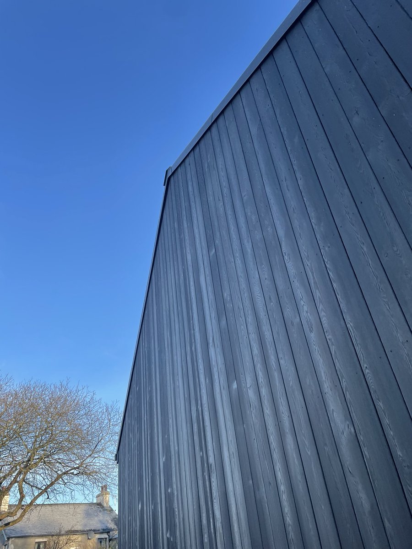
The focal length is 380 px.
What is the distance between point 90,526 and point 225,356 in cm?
2481

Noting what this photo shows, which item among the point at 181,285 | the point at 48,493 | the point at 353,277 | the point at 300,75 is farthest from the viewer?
the point at 48,493

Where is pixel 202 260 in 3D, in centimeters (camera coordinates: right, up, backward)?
(-3, 13, -332)

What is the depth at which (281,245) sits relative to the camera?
7.32 ft

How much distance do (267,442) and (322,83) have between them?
2063 mm

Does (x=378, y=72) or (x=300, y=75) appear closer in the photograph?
(x=378, y=72)

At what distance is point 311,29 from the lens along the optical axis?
2.34 m

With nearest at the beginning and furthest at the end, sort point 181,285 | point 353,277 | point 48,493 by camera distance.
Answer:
point 353,277, point 181,285, point 48,493

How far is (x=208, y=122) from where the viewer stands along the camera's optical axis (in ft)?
11.4

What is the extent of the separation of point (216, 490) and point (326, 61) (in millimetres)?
2821

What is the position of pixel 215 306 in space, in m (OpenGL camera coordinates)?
(0.08, -0.25, -2.94)

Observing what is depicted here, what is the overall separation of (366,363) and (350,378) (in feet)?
0.36

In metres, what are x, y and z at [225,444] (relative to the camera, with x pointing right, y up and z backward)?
(0.13, -1.14, -2.54)

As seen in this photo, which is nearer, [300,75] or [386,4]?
[386,4]

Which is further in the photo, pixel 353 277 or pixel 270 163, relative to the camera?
pixel 270 163

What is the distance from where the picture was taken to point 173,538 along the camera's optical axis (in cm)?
346

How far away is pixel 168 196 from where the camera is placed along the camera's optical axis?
4617 millimetres

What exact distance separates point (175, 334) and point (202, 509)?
1620 millimetres

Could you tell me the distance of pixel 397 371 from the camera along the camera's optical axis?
143 centimetres

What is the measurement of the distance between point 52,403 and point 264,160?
43.9 ft

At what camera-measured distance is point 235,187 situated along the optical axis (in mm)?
2885

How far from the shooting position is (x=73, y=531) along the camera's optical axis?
20.3 meters

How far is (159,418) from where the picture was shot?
4.25 metres
